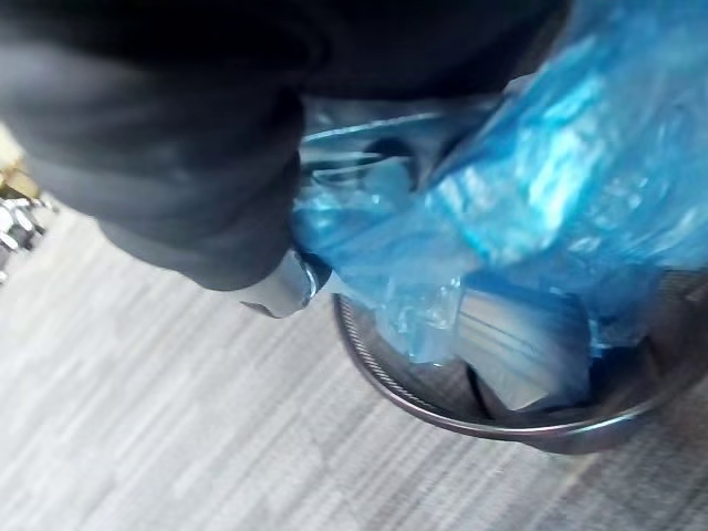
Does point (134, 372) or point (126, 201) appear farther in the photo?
point (134, 372)

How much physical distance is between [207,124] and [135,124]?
0.061 feet

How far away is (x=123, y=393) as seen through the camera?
0.890m

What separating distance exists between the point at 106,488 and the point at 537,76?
1.028m

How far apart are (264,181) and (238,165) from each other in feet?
0.049

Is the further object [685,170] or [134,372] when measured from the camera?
[134,372]

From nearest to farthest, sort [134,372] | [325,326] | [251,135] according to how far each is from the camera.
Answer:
[251,135]
[325,326]
[134,372]

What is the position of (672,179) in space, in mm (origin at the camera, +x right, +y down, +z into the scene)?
(112, -34, 112)

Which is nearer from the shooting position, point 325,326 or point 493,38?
point 493,38

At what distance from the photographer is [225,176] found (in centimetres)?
8.7

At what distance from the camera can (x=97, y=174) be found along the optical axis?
0.105m

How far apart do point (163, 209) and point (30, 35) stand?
42 mm

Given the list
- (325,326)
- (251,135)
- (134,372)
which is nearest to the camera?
(251,135)

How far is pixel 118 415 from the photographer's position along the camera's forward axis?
2.806 feet

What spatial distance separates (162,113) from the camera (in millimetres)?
92

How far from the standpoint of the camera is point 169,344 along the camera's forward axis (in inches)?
34.89

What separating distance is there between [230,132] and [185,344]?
86.8 cm

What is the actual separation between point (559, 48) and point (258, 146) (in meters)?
0.101

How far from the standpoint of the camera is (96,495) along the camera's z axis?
2.469 ft

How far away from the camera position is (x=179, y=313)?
93.0 cm

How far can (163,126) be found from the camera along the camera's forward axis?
0.308 feet

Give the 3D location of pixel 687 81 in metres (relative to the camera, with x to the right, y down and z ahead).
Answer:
(0.107, -0.062, 0.100)

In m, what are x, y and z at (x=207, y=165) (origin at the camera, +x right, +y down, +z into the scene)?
(-0.035, -0.029, 0.084)
